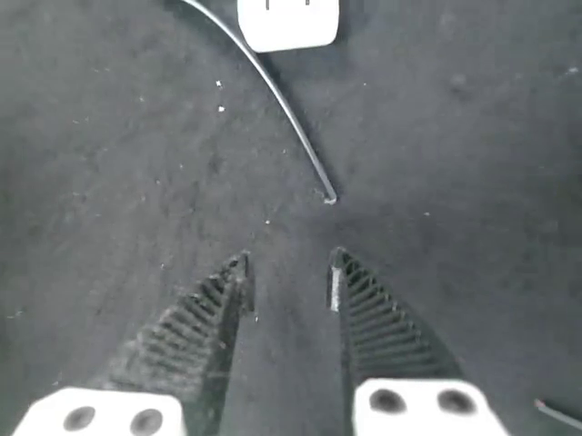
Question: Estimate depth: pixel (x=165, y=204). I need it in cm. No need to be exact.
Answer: 16cm

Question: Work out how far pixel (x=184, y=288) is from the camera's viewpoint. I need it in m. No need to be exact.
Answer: 0.16m

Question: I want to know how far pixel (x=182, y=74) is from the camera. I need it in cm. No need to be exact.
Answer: 15cm

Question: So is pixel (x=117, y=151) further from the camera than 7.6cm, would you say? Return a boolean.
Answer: true

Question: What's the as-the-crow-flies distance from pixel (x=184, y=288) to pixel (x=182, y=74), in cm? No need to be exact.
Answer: 8cm

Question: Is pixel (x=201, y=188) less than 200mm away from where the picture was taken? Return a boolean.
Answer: true

